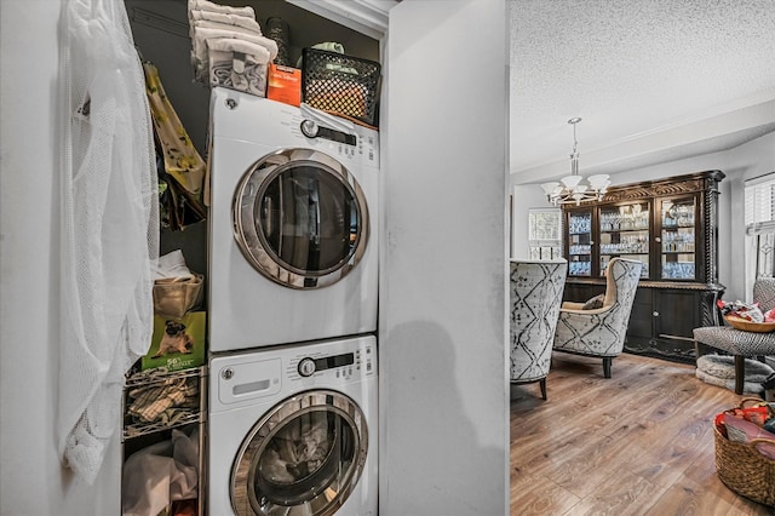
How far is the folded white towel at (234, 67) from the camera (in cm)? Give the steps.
Edges: (208, 61), (270, 61)
Real size ≈ 20.3 cm
Size in the image = 270 - 208 = 62 px
Focal length ≈ 340 px
Depth = focal length · real size / size in the image = 340 · 20.3 / 62 = 111.3 cm
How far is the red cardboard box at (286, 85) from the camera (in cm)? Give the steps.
Edges: (283, 66), (283, 103)
Real size ≈ 13.0 cm
Size in the image = 103 - 66 = 37 px
Depth = focal length · real size / size in the image = 340 · 13.0 / 37 = 119.5 cm
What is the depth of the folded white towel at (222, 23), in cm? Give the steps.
Edges: (192, 16), (259, 27)
Real size ≈ 22.9 cm
Size in the image = √((259 - 192)² + (27 - 16)²) = 68 px
Depth = focal length · real size / size in the image = 340 · 22.9 / 68 = 114.5 cm
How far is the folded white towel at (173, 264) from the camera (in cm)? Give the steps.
Edges: (155, 274), (192, 274)
Real size ≈ 12.2 cm
Size in the image = 192 - 155 = 37 px
Depth = focal length · real size / size in the image = 340 · 12.2 / 37 = 112.1 cm
